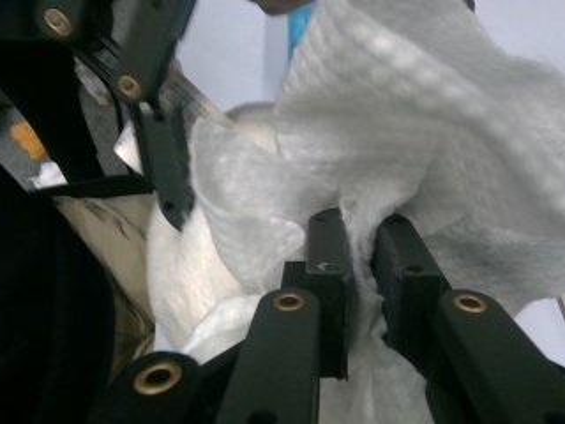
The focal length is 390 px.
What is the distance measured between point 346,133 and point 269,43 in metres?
0.37

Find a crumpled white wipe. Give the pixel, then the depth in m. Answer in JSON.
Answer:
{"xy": [475, 149], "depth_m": 0.085}

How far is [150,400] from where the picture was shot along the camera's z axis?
2.12 inches

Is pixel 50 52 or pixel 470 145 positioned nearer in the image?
pixel 470 145

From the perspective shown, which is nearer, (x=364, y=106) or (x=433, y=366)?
(x=433, y=366)

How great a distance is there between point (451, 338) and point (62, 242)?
0.43 metres

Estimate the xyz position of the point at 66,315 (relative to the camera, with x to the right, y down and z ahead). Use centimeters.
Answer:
(-20.0, 9.6, 37.5)

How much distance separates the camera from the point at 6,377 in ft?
1.05

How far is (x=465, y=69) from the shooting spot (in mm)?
83

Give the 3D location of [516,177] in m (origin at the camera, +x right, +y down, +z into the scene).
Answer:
(0.053, -0.008, 0.082)

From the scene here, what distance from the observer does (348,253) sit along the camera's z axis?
0.313 feet

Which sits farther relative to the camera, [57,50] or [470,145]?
[57,50]

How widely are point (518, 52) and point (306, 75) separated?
0.44 metres

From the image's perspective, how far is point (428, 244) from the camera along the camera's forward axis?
118 millimetres

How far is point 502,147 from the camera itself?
8.0 centimetres

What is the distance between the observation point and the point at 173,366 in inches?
2.36

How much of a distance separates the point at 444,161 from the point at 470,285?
39 millimetres

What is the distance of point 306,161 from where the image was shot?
118 millimetres
